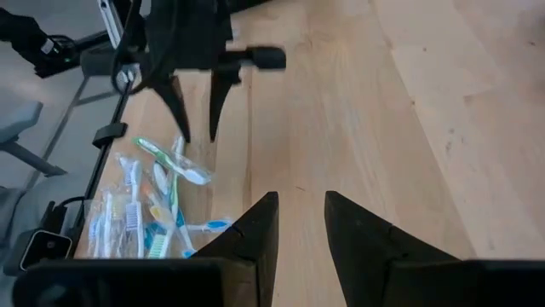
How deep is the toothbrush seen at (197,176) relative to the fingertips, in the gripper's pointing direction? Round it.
21 centimetres forward.
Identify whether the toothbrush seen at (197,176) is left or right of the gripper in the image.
Left.
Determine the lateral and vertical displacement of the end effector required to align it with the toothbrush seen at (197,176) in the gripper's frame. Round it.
10 centimetres left, then 9 centimetres down.
